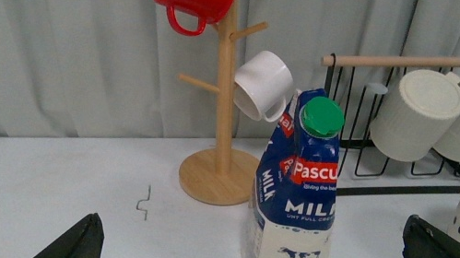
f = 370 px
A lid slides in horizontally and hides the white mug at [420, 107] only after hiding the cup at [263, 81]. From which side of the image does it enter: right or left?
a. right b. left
b
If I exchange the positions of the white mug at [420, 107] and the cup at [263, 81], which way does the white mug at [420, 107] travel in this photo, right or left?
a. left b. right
a
